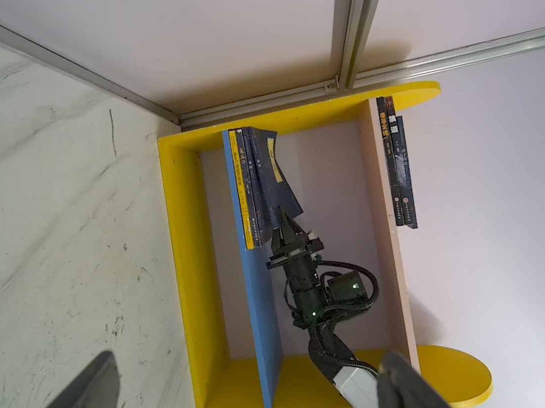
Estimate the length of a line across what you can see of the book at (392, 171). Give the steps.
True size ~ 20.4 cm
Endpoints: (384, 98), (399, 225)
Size in pixels = sqrt((399 - 384)**2 + (225 - 98)**2) = 128 px
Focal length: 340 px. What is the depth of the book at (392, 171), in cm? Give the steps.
Distance = focal length * true size / size in pixels = 340 * 20.4 / 128 = 54.2 cm
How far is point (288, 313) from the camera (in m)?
0.80
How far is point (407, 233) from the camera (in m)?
0.75
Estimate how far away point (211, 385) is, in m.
0.70
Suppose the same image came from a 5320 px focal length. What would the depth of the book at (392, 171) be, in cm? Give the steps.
Distance = focal length * true size / size in pixels = 5320 * 20.4 / 128 = 847.9 cm
